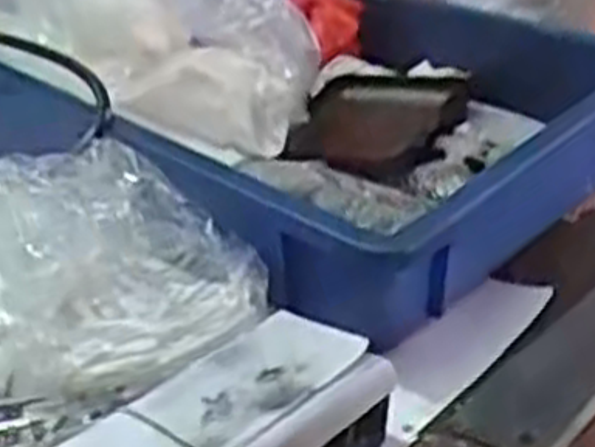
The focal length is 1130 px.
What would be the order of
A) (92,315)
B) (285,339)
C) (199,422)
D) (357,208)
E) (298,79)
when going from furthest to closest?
(298,79)
(357,208)
(92,315)
(285,339)
(199,422)

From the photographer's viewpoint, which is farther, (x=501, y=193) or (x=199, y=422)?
(x=501, y=193)

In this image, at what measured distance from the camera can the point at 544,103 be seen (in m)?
0.787

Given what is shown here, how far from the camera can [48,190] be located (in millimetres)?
544

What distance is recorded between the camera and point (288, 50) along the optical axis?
0.680 m

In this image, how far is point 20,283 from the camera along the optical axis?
1.708 feet

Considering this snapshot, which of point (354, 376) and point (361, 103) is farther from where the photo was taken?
point (361, 103)

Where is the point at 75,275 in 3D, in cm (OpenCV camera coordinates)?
(-10.4, 2.5, 53.8)

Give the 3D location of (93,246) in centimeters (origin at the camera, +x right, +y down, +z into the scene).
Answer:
(-9.7, 1.1, 54.6)

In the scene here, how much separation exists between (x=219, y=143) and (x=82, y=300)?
157mm

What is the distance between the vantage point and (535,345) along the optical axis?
0.545 metres

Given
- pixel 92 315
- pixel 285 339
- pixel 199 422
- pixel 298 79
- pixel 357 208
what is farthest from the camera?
pixel 298 79

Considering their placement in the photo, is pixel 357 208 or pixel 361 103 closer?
pixel 357 208

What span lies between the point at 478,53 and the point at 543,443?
0.410 metres

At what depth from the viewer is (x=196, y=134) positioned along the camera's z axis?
2.160 feet

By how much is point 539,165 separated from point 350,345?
0.163m

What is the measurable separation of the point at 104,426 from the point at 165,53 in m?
0.319

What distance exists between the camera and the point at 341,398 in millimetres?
445

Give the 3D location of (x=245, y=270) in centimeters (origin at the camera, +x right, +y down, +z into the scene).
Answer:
(-2.5, 2.3, 54.7)

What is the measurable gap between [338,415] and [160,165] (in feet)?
0.625

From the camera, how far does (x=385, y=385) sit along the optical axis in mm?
465

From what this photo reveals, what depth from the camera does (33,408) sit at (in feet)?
1.597

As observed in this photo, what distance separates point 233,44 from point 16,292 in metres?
0.220
